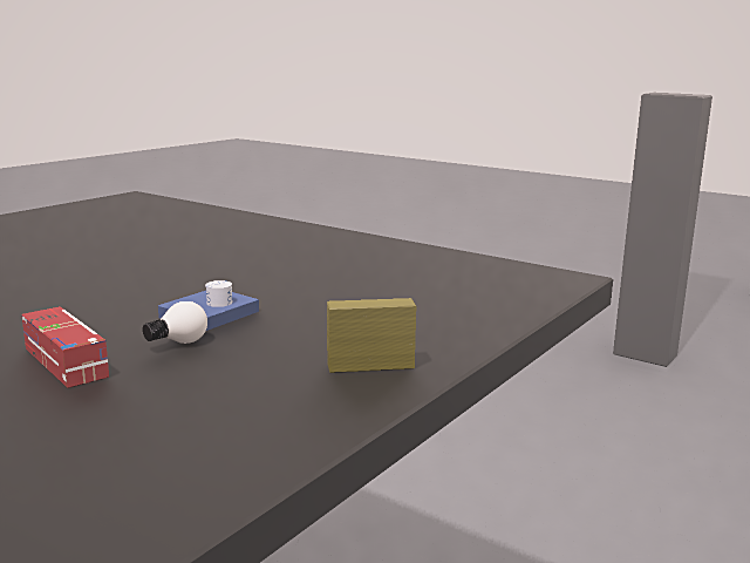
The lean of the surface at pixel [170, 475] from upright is 90 degrees.
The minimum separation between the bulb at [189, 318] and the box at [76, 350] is 3.9 cm.
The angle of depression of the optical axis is 17 degrees.
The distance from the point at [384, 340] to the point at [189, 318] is 14.8 cm.
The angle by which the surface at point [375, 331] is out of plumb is 0 degrees.
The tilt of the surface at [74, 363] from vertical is 0 degrees.
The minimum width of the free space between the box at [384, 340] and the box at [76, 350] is 14.8 cm.
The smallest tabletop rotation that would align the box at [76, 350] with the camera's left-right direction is 50 degrees.
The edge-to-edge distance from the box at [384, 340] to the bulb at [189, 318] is 9.9 cm.
